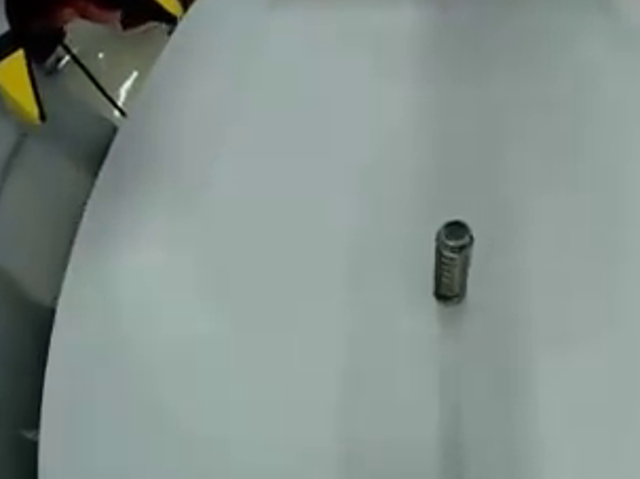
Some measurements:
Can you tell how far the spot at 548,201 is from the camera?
0.233 meters
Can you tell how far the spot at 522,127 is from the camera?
0.266 meters
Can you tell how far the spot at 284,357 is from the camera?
0.221 meters
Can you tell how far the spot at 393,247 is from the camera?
0.238 meters
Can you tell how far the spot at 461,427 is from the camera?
0.182 meters
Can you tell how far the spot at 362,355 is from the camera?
0.212 meters
